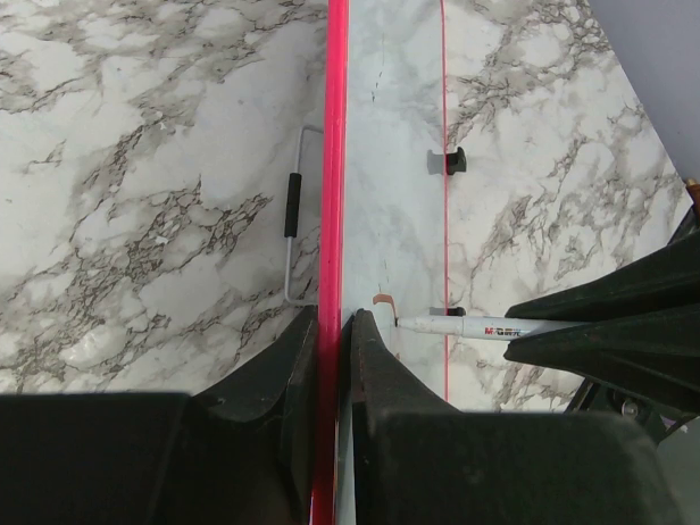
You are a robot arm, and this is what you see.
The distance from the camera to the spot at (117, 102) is 32 centimetres.
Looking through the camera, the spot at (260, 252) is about 35 centimetres away.
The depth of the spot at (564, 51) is 57 centimetres.
